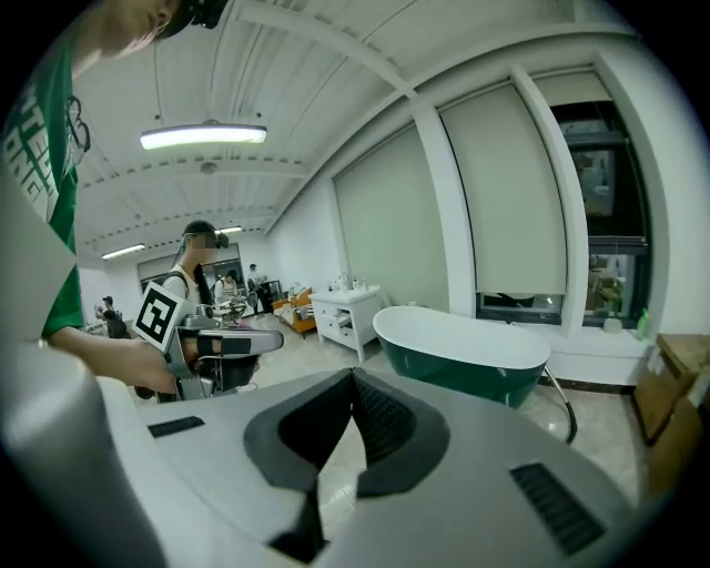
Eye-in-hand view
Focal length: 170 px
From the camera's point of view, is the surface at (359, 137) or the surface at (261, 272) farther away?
It's the surface at (261, 272).
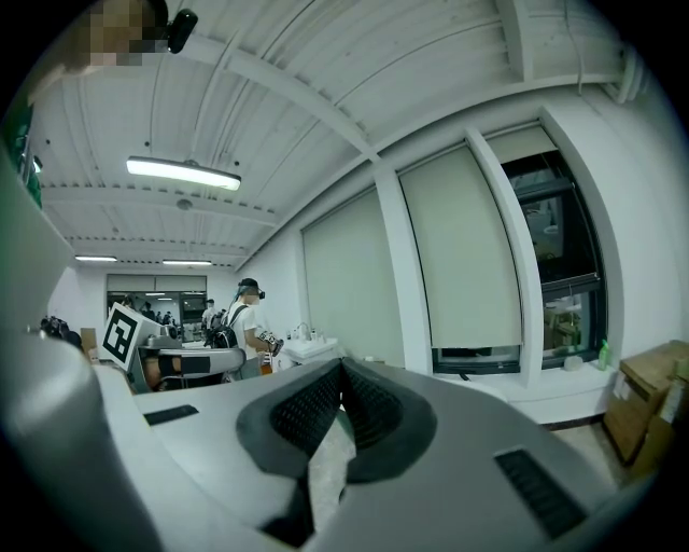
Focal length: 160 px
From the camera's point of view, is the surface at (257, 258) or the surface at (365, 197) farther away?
It's the surface at (257, 258).
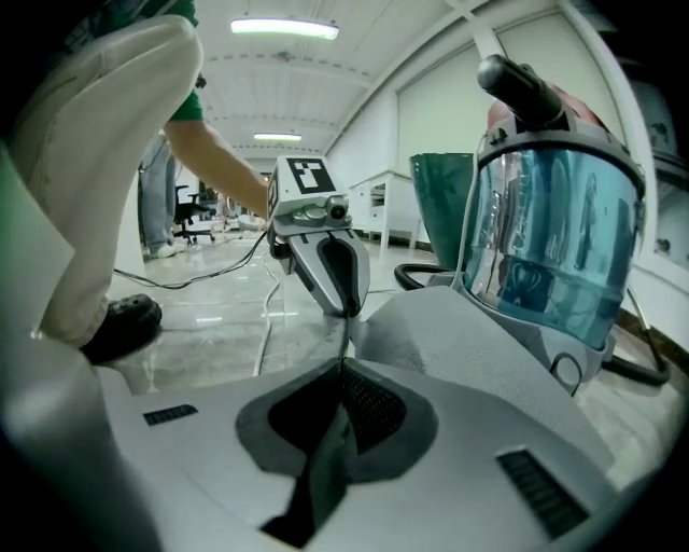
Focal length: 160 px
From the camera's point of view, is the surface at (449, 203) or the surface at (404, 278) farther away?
It's the surface at (449, 203).
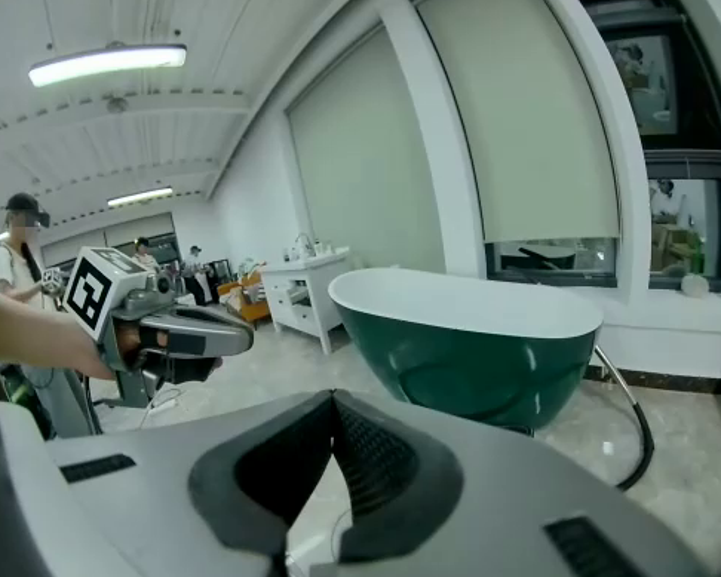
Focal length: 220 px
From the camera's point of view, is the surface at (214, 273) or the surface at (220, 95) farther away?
It's the surface at (214, 273).
